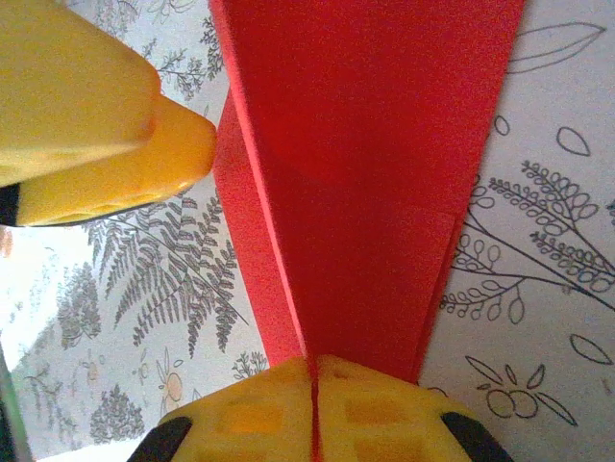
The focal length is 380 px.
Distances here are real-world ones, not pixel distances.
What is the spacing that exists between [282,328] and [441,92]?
0.073 meters

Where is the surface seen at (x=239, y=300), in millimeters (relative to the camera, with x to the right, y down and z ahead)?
(-23, 23, 124)

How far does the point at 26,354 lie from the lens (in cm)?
27.5

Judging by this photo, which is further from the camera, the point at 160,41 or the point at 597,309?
the point at 160,41

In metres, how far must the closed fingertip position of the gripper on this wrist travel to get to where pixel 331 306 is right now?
0.018

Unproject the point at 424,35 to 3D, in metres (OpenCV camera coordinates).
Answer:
(0.025, -0.043, 0.082)

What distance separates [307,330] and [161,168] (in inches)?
2.38

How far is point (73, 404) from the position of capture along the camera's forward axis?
0.209 m

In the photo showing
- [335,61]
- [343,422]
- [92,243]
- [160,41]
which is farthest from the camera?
[92,243]

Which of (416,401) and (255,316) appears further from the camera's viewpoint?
(255,316)

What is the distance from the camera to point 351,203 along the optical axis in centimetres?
8.9

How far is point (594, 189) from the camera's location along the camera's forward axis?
6.6 centimetres

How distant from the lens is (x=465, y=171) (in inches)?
3.09

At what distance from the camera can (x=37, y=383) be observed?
0.253 metres

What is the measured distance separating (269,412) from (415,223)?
4.9cm

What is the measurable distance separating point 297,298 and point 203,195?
0.235ft

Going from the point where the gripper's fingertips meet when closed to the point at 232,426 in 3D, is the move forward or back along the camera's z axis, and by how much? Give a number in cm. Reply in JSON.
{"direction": "back", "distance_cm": 2.6}

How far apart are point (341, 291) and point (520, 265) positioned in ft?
0.125

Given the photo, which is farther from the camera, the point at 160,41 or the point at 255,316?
the point at 160,41

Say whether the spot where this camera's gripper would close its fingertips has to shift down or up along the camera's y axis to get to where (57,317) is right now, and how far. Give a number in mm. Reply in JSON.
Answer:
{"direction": "down", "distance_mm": 20}

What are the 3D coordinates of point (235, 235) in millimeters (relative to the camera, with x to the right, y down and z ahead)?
(-25, 2, 126)

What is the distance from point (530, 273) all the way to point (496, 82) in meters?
0.039

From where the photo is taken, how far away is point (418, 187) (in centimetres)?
8.3

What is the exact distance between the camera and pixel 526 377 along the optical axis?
0.070 metres

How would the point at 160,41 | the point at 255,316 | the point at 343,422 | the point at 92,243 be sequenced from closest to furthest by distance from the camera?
1. the point at 343,422
2. the point at 255,316
3. the point at 160,41
4. the point at 92,243

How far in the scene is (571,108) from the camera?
0.226 ft

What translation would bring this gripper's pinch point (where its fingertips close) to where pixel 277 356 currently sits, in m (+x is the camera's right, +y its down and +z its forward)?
(-0.011, 0.001, 0.016)
